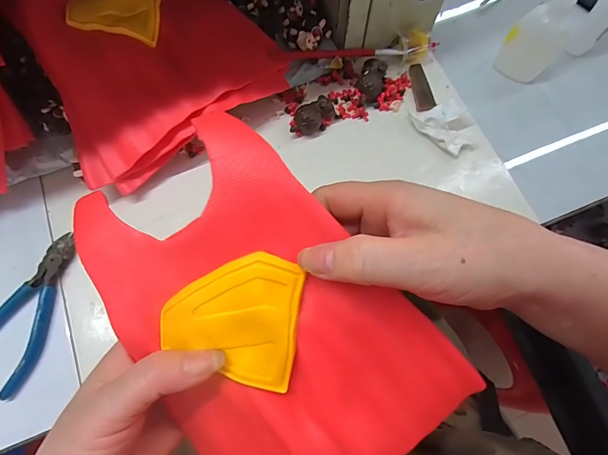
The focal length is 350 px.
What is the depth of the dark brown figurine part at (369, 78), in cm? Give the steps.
Edges: (384, 61), (366, 103)
Real size ≈ 4.3 cm
Size in pixels = √((384 − 366)² + (103 − 61)²) = 46 px
Distance from the camera = focal length × real size / size in pixels = 350 × 4.3 / 46 = 32.7 cm
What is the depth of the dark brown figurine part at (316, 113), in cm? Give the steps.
Edges: (290, 130), (334, 108)
Real size ≈ 4.5 cm
Size in pixels = √((334 − 290)² + (130 − 108)²) = 49 px
Distance from the camera = focal length × real size / size in pixels = 350 × 4.5 / 49 = 32.1 cm
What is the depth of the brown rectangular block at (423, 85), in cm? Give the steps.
Edges: (416, 63), (426, 111)
Real size ≈ 4.7 cm
Size in pixels = √((426 − 416)² + (111 − 63)²) = 49 px
Distance from the camera = focal length × real size / size in pixels = 350 × 4.7 / 49 = 33.6 cm
